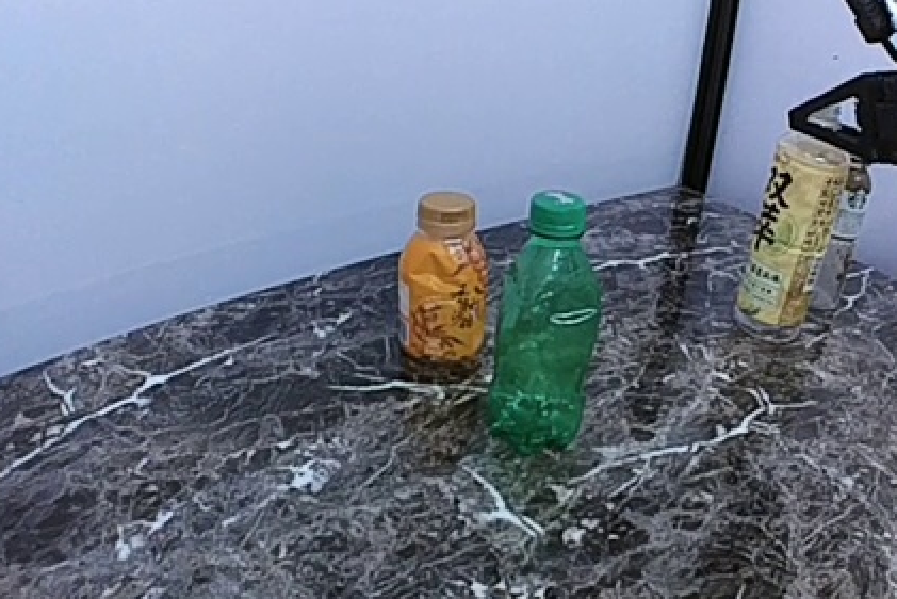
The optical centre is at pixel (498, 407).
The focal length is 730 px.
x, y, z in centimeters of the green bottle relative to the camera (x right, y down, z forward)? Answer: (2.9, -6.0, 39.6)
